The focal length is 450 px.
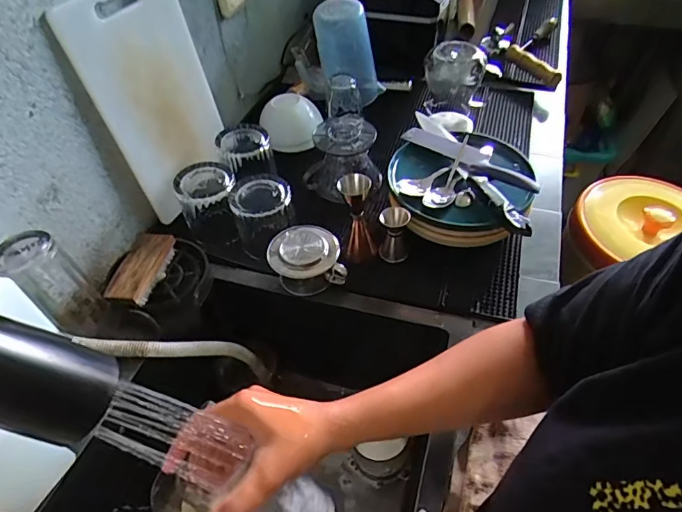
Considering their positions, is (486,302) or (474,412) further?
(486,302)

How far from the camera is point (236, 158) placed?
70.2 centimetres

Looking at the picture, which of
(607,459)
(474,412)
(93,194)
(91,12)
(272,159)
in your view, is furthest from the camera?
(272,159)

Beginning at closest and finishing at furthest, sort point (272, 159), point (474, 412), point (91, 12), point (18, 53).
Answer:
point (474, 412) < point (18, 53) < point (91, 12) < point (272, 159)

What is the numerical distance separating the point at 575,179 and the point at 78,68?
1.890 metres

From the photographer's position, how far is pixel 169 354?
567 mm

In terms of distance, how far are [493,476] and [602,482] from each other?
238 millimetres

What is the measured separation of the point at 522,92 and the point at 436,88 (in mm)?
217

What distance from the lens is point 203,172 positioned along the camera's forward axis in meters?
0.675

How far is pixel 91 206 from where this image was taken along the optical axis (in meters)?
0.625

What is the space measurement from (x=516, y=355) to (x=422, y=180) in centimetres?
35.4

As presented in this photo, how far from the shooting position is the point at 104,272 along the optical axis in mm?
654

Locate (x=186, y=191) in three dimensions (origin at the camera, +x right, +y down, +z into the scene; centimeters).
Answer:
(-21.6, -9.0, 66.0)

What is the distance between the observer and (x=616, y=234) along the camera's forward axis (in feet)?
2.981

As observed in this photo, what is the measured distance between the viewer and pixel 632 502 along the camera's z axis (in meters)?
0.199

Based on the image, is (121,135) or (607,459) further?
(121,135)

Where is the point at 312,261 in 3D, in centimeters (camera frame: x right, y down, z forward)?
(-3.6, 0.8, 58.7)

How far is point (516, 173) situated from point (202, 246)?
47.4cm

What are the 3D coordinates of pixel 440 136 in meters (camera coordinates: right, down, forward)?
(0.159, -0.190, 0.724)

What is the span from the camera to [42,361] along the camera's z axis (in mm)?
238

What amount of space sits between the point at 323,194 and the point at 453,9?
2.638 feet

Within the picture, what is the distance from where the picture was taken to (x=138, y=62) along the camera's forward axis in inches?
24.65

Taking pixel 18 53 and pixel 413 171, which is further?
pixel 413 171
